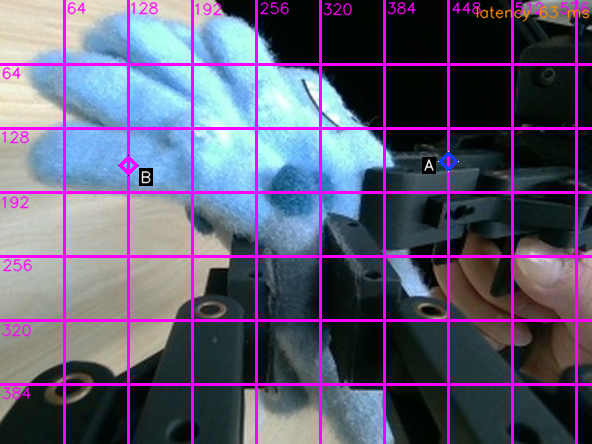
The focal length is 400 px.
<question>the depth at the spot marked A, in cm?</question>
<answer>15.6 cm.</answer>
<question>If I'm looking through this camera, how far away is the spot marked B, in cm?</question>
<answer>Maybe 7.8 cm.</answer>
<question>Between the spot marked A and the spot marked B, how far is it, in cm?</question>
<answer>Close to 12.0 cm.</answer>
